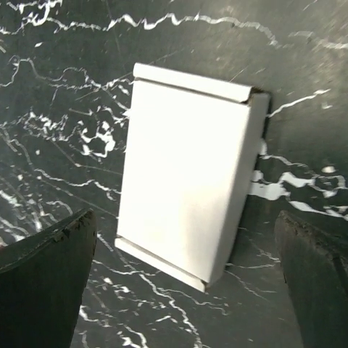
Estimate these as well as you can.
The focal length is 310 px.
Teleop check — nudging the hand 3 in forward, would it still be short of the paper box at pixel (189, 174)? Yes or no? no
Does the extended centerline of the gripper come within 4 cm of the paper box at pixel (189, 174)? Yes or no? yes
